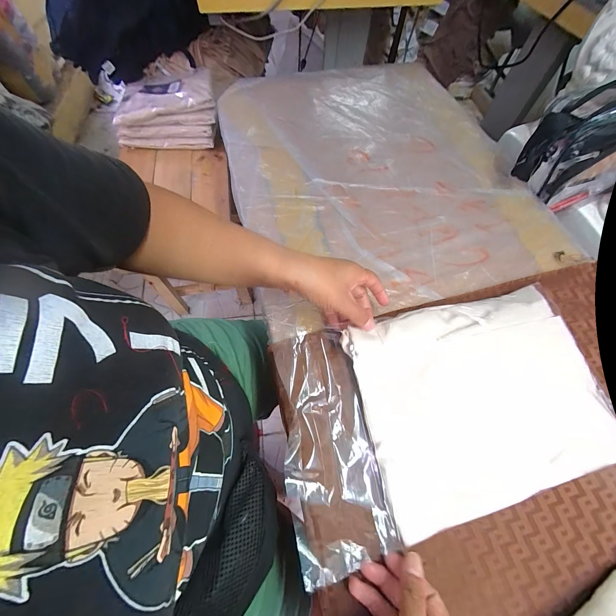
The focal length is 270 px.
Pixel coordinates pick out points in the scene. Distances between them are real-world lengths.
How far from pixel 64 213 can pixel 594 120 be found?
59.2cm

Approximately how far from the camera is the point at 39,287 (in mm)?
136

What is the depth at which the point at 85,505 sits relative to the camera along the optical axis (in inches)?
5.44

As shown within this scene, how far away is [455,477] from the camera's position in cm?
27.5

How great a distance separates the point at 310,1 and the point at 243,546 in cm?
93.0

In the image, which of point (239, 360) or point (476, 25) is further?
point (476, 25)

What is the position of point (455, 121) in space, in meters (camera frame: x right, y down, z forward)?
(0.297, -0.375, 0.545)

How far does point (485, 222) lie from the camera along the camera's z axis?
1.406 feet

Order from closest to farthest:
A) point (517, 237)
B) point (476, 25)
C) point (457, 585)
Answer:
1. point (457, 585)
2. point (517, 237)
3. point (476, 25)

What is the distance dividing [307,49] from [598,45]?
972mm

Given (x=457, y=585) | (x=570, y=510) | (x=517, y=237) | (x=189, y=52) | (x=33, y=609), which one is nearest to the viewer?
(x=33, y=609)

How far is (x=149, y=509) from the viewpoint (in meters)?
0.154

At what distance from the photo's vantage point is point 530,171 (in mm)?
413

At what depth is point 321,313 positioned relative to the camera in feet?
1.139

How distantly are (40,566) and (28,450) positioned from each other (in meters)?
0.050

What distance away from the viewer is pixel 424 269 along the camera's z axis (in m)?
0.391

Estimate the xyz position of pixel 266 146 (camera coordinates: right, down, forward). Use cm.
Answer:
(-7.5, -29.4, 49.4)

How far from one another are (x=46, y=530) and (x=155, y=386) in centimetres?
7.6

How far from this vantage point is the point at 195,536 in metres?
0.230

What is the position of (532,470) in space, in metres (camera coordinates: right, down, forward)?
(0.232, 0.168, 0.280)

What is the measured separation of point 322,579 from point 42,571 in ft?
0.626

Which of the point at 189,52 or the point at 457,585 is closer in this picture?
the point at 457,585

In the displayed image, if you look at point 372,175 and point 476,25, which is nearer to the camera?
point 372,175
